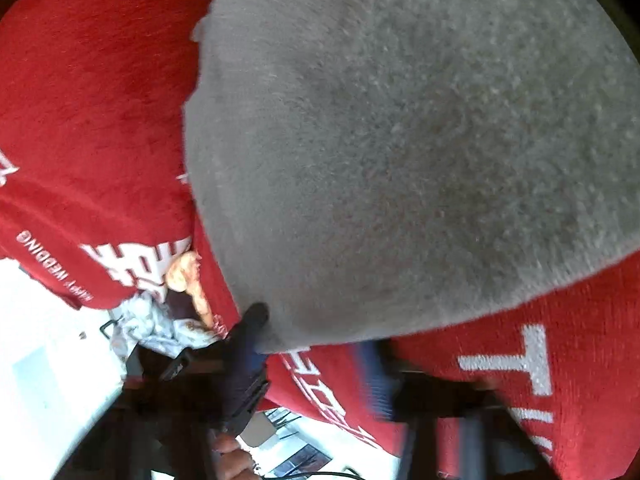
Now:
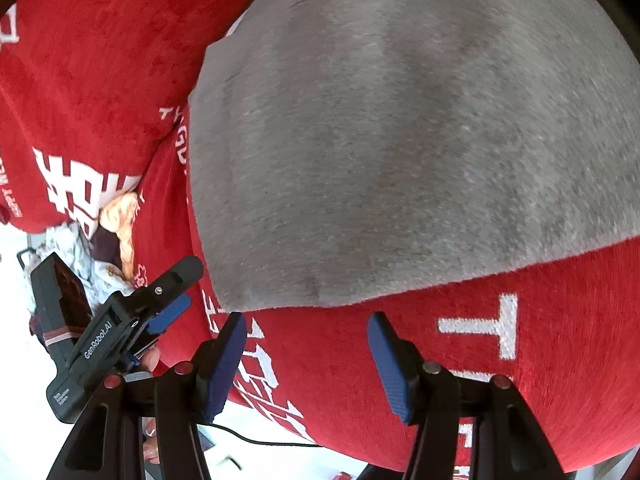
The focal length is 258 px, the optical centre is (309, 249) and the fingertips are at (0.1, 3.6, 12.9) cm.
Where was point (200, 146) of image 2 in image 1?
[207, 206]
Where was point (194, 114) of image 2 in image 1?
[194, 177]
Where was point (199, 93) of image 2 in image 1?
[191, 156]
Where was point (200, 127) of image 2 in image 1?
[202, 188]
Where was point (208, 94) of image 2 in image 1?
[199, 154]
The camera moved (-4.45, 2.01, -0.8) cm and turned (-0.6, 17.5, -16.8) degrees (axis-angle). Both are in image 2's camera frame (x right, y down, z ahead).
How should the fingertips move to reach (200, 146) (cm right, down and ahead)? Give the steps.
Same point in image 1: (207, 206)
Lens distortion: too large to triangulate
Depth: about 19.0 cm
Right of the camera: about -9.1 cm
Down from the camera: about -8.7 cm
Offset = (right, down, depth) - fingertips = (-9.1, -8.7, 19.0) - (0.1, 3.6, 12.9) = (-9.2, -12.3, 6.1) cm
Between the fingers? no
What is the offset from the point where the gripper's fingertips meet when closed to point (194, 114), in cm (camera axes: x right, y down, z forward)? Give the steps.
Same point in image 1: (194, 177)
Lens distortion: too large to triangulate
Depth: about 19.9 cm
Right of the camera: about -10.7 cm
Down from the camera: about -12.6 cm
Offset = (right, down, depth) - fingertips = (-10.7, -12.6, 19.9) - (0.1, 3.6, 12.9) = (-10.8, -16.2, 7.0) cm
Between the fingers? no
